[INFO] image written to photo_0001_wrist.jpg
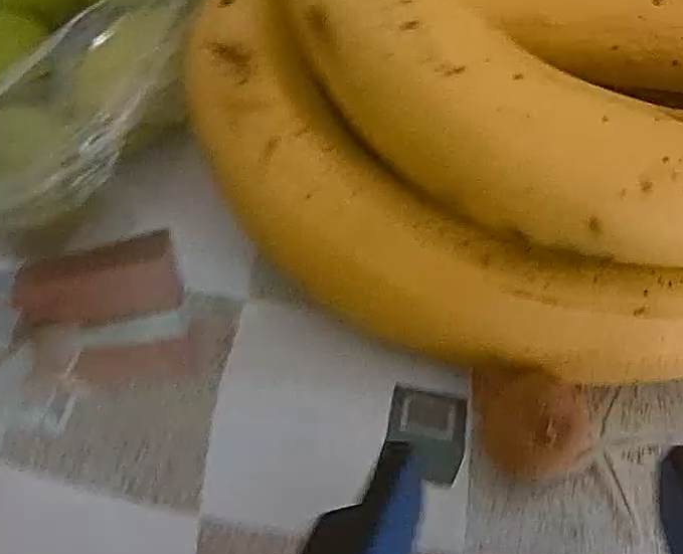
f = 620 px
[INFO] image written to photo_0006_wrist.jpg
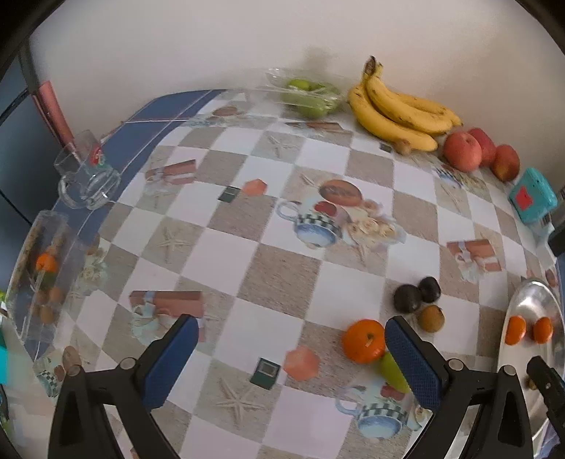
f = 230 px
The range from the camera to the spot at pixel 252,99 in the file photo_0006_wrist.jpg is 38.1 cm.
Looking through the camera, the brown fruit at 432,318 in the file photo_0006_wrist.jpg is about 15.7 cm away.
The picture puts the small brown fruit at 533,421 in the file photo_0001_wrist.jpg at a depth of 13.2 cm.
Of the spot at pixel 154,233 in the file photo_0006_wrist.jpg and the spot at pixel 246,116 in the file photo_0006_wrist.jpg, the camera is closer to the spot at pixel 154,233 in the file photo_0006_wrist.jpg.
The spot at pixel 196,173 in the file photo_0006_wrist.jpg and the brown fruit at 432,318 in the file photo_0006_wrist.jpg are 32.8 cm apart.
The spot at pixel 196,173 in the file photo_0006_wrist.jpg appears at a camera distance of 29.2 cm.
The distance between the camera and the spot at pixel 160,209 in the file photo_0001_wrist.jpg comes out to 18.9 cm.
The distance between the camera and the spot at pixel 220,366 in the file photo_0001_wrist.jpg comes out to 16.4 cm.
